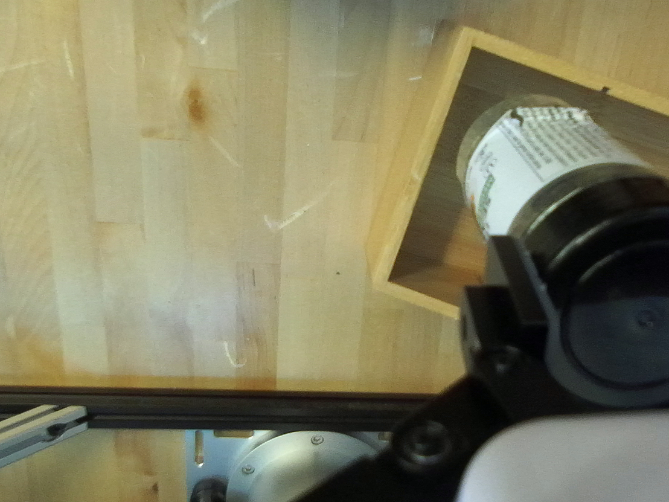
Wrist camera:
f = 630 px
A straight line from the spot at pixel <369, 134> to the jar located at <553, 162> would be 22.5 cm long.
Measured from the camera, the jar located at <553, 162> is 17.3 cm away.
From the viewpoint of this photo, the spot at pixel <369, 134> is 38.9 cm away.
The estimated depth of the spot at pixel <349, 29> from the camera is 36.7 cm.
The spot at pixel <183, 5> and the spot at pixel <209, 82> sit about 4.2 cm from each other.
